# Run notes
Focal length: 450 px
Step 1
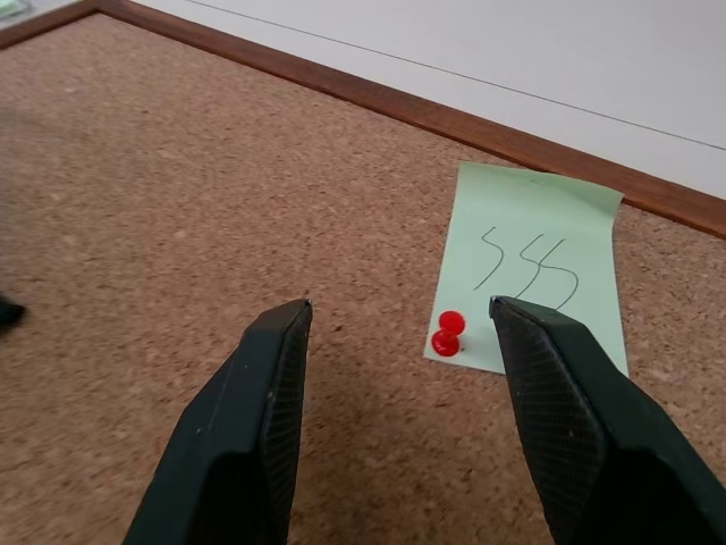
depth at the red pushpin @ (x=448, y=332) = 11 centimeters
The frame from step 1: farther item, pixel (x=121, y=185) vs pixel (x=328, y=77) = Pixel (x=328, y=77)
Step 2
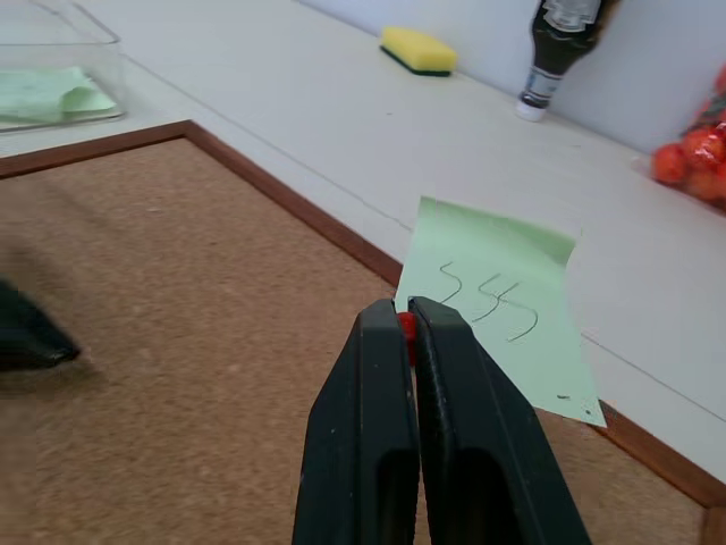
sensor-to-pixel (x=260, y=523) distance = 14 centimeters
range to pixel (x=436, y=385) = 7 centimeters
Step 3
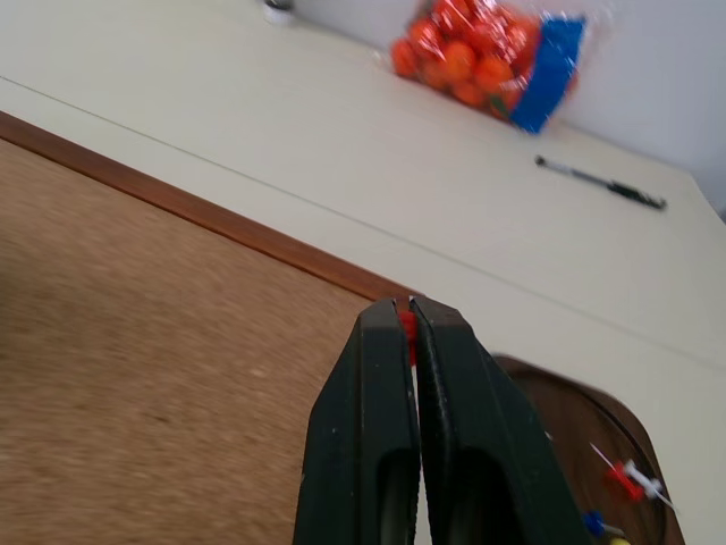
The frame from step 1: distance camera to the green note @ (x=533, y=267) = 14 centimeters
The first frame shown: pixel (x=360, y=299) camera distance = 13 centimeters
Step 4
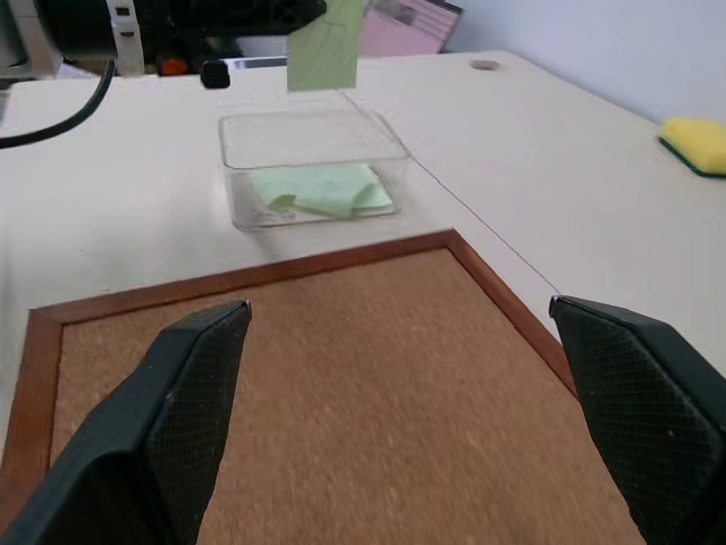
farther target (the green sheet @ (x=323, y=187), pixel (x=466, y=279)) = The green sheet @ (x=323, y=187)
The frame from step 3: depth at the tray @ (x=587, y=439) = 19 centimeters
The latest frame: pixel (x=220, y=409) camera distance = 8 centimeters
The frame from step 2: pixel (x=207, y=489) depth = 15 centimeters
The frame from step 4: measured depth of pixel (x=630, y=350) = 7 centimeters
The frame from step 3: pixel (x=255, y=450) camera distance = 14 centimeters
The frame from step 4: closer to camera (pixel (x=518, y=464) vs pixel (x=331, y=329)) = Pixel (x=518, y=464)
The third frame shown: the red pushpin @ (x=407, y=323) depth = 9 centimeters
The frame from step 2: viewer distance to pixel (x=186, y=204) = 26 centimeters
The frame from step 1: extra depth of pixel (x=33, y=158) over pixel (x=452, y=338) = 6 centimeters
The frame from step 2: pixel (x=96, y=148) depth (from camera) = 28 centimeters
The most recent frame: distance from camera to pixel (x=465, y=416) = 23 centimeters
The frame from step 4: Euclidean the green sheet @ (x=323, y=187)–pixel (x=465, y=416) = 23 centimeters
